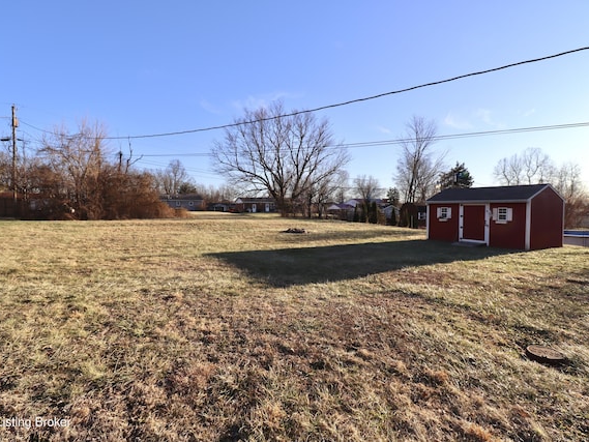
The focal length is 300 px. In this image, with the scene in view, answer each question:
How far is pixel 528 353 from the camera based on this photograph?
315 centimetres

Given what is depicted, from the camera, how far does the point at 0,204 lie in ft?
78.5

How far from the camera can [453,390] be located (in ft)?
8.01

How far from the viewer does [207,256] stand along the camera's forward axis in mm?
8778

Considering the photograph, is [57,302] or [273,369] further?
[57,302]

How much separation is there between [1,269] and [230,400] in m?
6.84

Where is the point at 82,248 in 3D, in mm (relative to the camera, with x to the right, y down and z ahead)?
(-6656, 883, 9281)

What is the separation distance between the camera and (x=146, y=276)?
5979 millimetres

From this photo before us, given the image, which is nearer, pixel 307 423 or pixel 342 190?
pixel 307 423

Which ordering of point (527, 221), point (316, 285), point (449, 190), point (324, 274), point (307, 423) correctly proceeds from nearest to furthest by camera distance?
point (307, 423) < point (316, 285) < point (324, 274) < point (527, 221) < point (449, 190)

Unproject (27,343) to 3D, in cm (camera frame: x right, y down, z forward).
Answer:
(-268, 123, 296)

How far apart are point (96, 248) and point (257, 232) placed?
8.71 m

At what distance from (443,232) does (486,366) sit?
12.7 metres

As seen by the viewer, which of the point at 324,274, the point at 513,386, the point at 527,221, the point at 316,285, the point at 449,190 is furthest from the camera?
the point at 449,190

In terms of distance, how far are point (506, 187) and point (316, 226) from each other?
12.1 m

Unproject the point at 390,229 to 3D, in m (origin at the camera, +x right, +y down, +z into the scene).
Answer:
(6.98, 0.62, 22.22)

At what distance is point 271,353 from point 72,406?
63.2 inches

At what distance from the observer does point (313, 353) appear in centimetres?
300

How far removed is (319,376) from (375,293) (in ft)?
9.67

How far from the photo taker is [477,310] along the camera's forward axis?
14.7 ft

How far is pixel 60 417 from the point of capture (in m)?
1.99

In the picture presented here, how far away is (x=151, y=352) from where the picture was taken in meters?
2.90

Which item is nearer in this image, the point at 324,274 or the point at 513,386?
the point at 513,386
